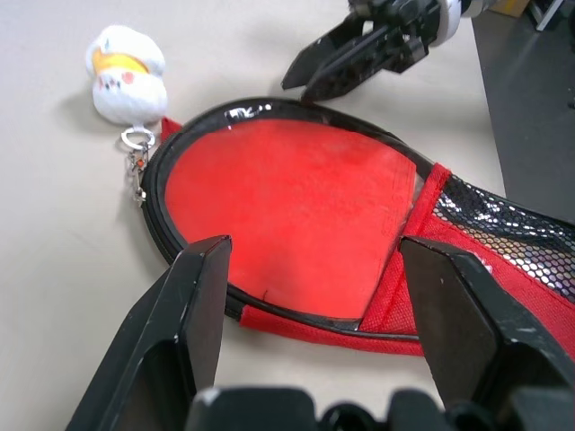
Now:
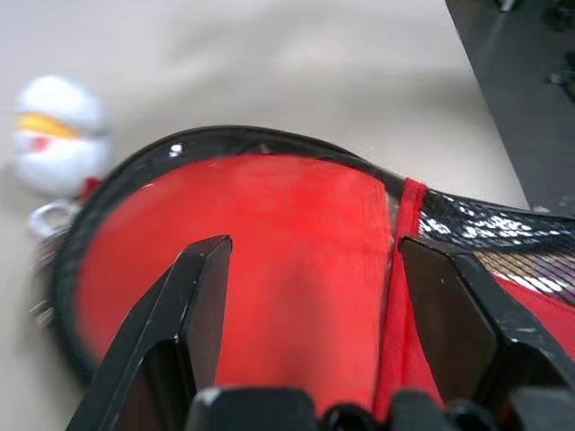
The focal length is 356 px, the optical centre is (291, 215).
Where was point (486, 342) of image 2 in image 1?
on the gripper
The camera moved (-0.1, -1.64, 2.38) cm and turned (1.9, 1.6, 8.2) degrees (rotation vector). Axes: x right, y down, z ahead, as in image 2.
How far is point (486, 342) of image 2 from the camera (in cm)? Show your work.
Match in image 1: it moves with the camera, so can't triangulate
Depth ≈ 6.2 cm
